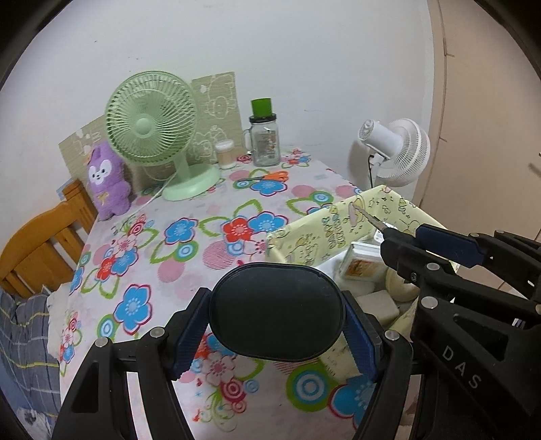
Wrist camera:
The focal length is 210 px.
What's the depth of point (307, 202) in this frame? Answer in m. Estimated at 0.407 m.
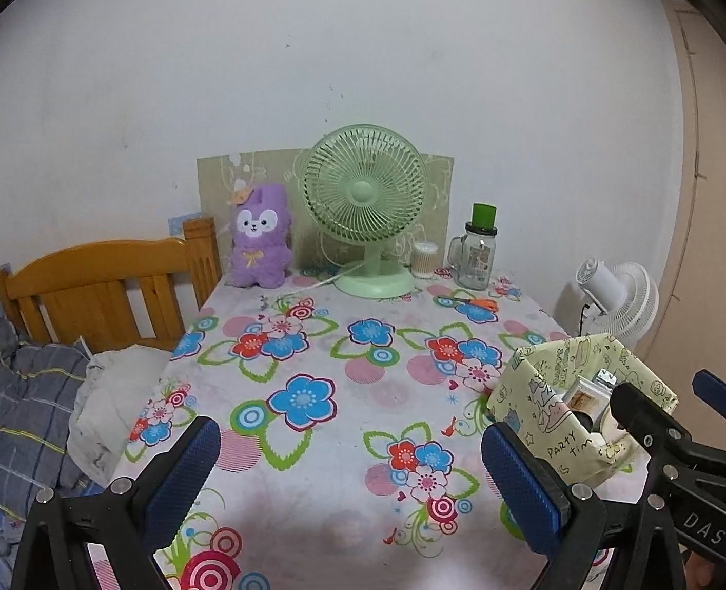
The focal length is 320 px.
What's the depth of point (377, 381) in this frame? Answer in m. Estimated at 0.396 m.
